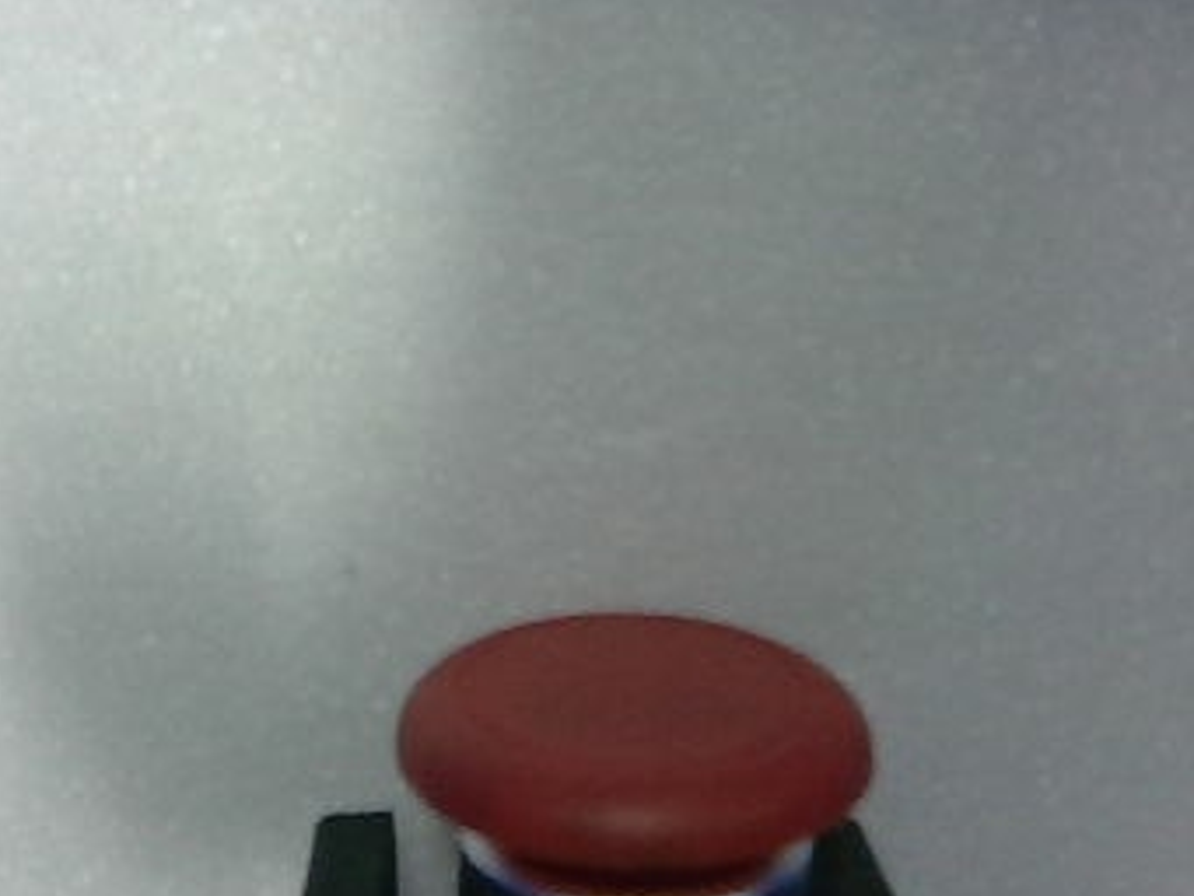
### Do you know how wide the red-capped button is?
38 millimetres

